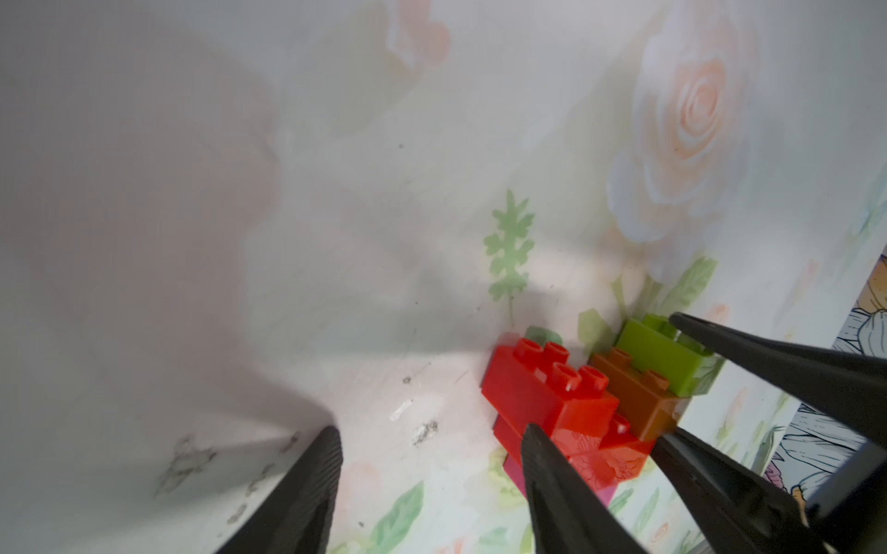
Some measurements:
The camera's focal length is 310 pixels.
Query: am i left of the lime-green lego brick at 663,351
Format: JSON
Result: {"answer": true}
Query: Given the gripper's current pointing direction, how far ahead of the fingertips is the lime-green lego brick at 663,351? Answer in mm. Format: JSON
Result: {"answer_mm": 48}
